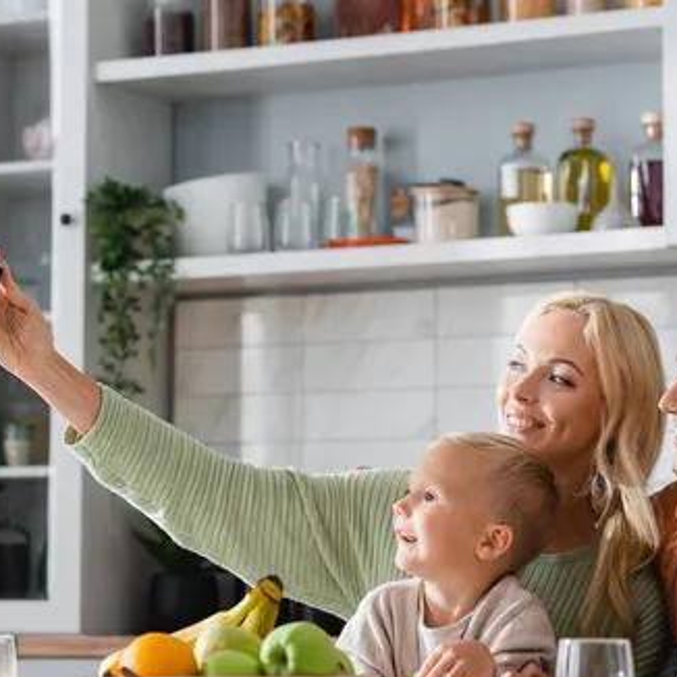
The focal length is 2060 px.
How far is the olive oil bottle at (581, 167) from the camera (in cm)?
420.7
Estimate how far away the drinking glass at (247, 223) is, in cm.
441.0
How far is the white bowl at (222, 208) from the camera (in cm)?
444.9
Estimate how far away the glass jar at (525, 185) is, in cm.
425.4
